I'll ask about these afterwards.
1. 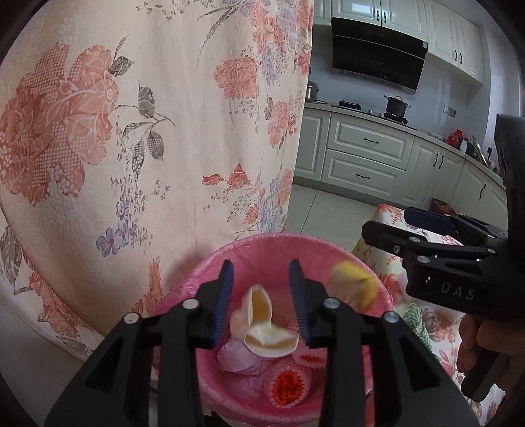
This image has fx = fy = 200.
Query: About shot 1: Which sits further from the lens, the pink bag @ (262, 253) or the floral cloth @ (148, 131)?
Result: The pink bag
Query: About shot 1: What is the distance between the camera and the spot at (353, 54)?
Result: 129.3 centimeters
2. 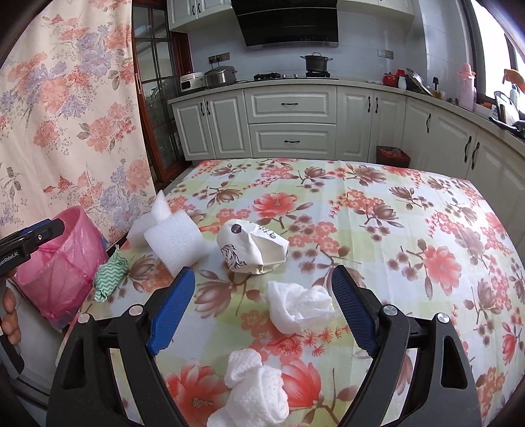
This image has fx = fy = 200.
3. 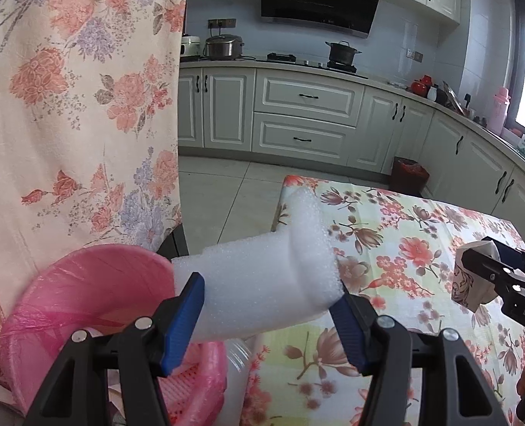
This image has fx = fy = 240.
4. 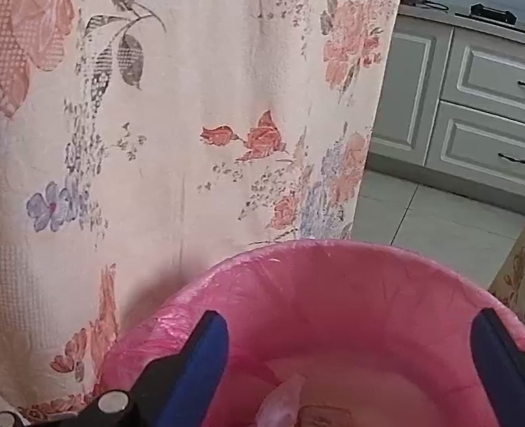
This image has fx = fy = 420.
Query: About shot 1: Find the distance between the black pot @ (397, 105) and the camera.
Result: 129.6 centimeters
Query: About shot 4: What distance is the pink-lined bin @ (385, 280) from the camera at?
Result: 31.4 centimeters
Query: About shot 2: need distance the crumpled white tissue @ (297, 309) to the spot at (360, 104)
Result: 161.1 centimeters
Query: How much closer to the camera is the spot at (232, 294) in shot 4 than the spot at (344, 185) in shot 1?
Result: 140.3 centimeters
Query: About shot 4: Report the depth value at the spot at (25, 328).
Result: 15.7 centimeters
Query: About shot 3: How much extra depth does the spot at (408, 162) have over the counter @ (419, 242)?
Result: 113.0 centimeters
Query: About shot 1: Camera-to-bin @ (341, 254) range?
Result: 25.4 centimeters
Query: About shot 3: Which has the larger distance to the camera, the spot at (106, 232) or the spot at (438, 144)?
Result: The spot at (438, 144)
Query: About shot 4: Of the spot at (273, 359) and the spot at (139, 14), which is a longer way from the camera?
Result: The spot at (273, 359)
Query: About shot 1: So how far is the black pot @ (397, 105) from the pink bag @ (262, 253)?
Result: 188.7 centimeters
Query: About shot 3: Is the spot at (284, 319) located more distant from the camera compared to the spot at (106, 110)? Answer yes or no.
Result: No
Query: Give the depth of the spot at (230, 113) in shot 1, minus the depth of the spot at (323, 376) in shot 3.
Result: 4.3 centimeters
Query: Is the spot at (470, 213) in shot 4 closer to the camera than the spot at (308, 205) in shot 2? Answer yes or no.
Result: No
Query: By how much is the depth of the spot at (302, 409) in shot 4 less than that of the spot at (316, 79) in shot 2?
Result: 86.1 centimeters
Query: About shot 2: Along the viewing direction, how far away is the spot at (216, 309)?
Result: 20.8 centimeters
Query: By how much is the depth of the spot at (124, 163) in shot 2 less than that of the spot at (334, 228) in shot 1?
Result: 84.5 centimeters
